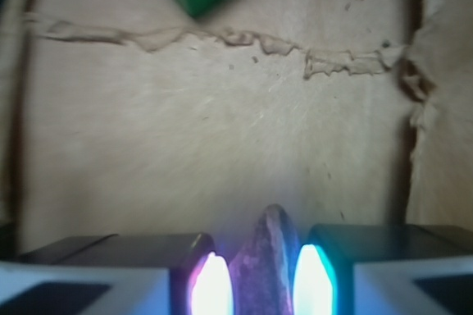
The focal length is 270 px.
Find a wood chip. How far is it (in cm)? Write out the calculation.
Position in the image: (264, 284)
Edges: (230, 276), (293, 276)
Span in pixels = 293 - 230 = 63 px
Actual span ≈ 1.7 cm
Depth = focal length · actual span / span in pixels = 270 · 1.7 / 63 = 7.3 cm
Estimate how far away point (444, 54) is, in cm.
6.9
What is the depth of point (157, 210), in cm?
7.1
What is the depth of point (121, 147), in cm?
7.1
